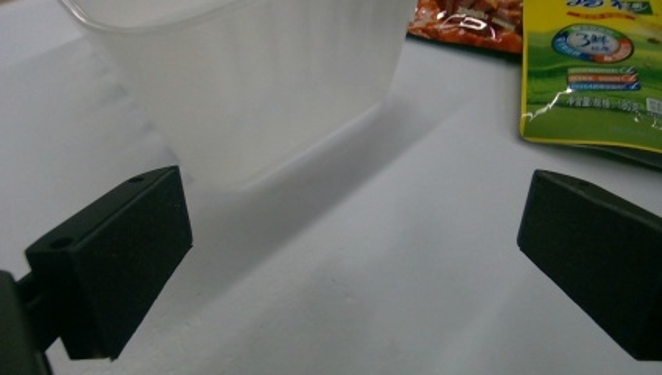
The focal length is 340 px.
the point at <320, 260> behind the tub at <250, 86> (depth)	0.9 in
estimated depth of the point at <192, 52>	4.1 in
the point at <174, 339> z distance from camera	5.2 in
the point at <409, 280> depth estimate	5.7 in
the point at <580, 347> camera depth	5.1 in
